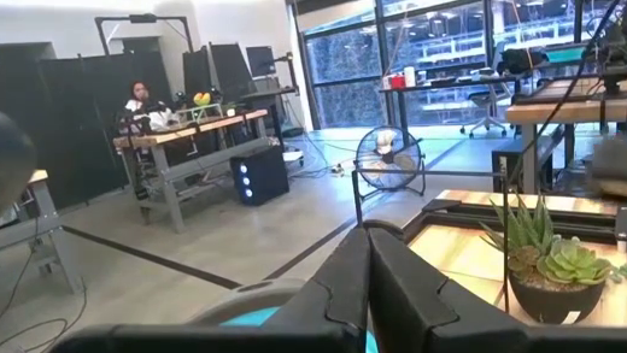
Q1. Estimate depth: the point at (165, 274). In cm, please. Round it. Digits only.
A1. 261

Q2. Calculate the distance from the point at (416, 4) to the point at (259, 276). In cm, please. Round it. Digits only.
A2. 362

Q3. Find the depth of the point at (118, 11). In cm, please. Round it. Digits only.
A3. 429

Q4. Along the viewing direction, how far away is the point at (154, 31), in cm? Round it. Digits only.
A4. 449

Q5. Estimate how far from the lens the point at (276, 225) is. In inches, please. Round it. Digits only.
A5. 124

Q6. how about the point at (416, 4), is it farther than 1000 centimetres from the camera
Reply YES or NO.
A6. NO.

